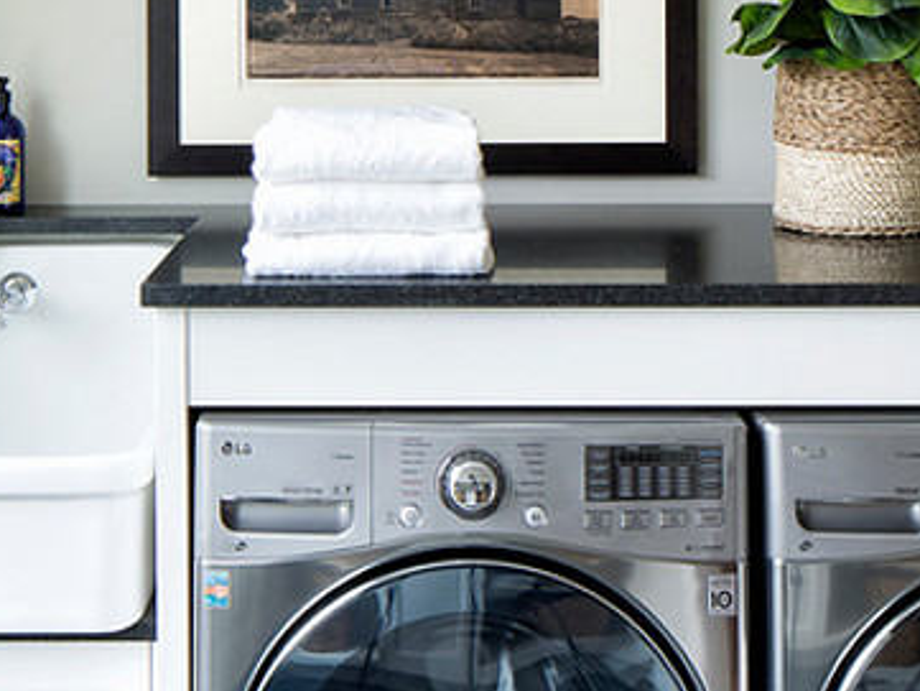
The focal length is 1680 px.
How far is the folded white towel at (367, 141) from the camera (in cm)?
190.9
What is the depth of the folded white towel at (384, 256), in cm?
189.4
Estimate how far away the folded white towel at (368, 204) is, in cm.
190.3
